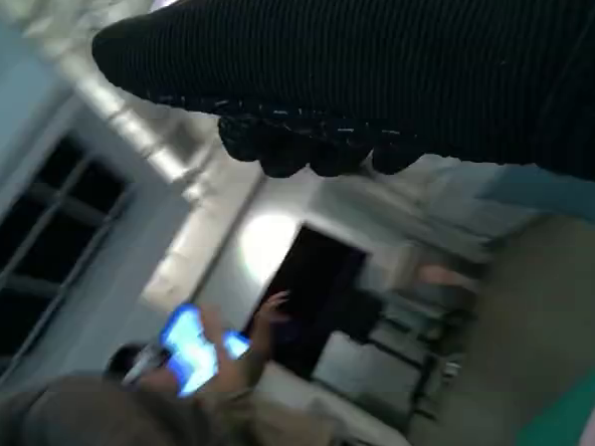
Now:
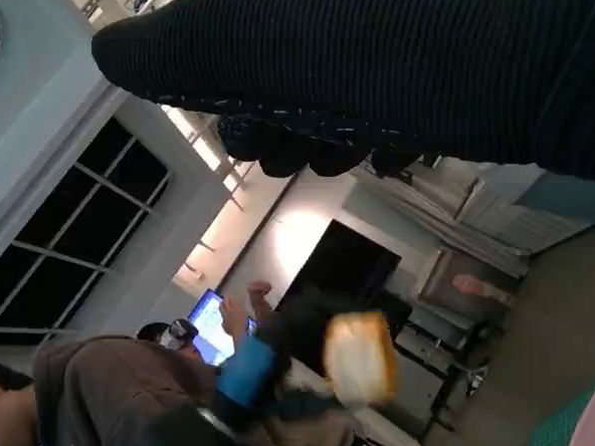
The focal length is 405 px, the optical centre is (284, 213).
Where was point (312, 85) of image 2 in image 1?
on the gripper
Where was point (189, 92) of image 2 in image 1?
on the gripper
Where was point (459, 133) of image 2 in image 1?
on the gripper
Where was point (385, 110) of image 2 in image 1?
on the gripper
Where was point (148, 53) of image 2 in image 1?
on the gripper
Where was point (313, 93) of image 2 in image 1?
on the gripper
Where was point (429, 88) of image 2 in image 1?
on the gripper
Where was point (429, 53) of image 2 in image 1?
on the gripper
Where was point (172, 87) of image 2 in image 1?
on the gripper
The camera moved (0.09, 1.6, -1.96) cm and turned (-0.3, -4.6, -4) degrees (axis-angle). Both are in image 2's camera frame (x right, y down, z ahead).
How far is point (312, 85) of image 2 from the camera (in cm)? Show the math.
In image 1: it moves with the camera, so can't triangulate
Depth by eye: about 6.2 cm
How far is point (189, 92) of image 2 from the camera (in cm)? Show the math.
In image 1: it moves with the camera, so can't triangulate
Depth by eye: about 7.2 cm
